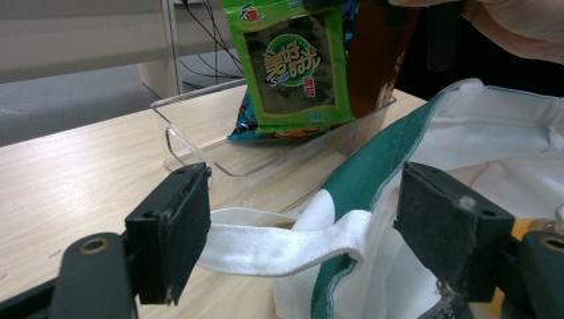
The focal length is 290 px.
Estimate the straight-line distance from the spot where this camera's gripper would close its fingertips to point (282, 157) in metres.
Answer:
0.138

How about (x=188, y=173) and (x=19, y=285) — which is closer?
(x=188, y=173)

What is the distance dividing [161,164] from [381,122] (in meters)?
0.281

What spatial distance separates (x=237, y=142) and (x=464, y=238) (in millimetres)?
341

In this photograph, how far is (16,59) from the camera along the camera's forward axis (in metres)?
1.129

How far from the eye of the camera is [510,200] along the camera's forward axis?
28.4 cm

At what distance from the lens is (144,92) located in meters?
1.916

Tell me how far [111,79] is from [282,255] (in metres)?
2.315

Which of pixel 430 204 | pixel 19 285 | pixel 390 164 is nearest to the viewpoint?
pixel 430 204

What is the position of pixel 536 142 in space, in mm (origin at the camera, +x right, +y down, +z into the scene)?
(226, -15, 254)

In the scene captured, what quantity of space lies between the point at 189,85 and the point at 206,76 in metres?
0.204

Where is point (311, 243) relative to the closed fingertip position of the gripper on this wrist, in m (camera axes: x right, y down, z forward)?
(0.004, 0.030, 0.016)

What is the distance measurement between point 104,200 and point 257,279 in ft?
0.585

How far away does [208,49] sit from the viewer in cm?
164.4

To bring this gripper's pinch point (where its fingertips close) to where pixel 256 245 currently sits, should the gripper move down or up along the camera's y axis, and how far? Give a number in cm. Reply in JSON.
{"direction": "down", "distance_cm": 3.4}

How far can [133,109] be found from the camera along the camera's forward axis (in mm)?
1723

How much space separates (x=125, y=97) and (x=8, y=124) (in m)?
0.580

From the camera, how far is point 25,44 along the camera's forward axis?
1124mm

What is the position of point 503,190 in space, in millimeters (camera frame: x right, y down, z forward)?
(222, 31, 287)

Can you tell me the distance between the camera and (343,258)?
0.423ft

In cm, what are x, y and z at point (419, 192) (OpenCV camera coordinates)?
(4.2, 1.0, 8.7)

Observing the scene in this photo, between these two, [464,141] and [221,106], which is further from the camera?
[221,106]

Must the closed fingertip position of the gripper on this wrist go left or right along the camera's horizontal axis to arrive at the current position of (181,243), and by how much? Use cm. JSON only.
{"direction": "left", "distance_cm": 3.6}

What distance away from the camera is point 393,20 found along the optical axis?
226mm

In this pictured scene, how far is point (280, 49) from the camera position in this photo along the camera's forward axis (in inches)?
10.98

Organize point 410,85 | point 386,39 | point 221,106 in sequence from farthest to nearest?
1. point 410,85
2. point 221,106
3. point 386,39

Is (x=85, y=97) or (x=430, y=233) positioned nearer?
(x=430, y=233)
